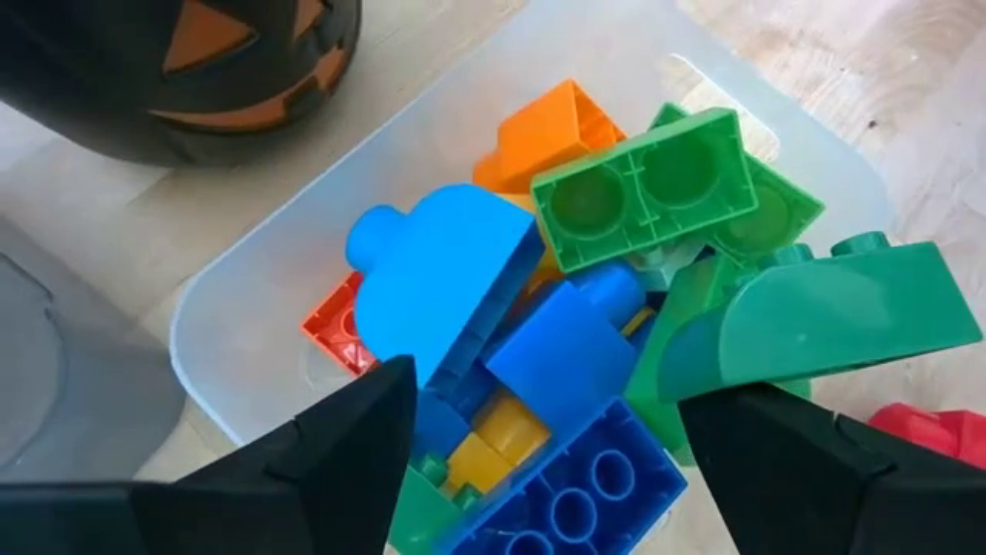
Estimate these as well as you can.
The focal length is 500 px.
How much do the fingers need to go left or right to get in line with the green block at (666, 185) in centimeters?
4.0 cm right

How much do the fingers need to go left or right to get in line with the red block at (330, 322) in centimeters?
7.5 cm left

I'd like the distance from the camera to the red block at (330, 322). [centimeters]
~19.2 cm

